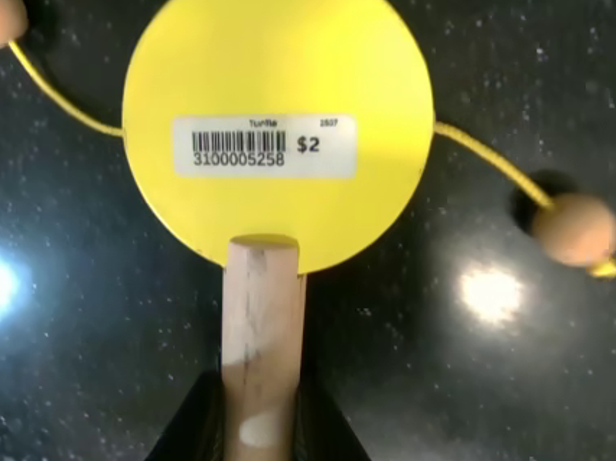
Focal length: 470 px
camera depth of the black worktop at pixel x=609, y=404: 104 mm.
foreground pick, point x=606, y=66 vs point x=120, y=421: Point x=606, y=66.
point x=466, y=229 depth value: 98 mm.
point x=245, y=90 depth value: 80 mm.
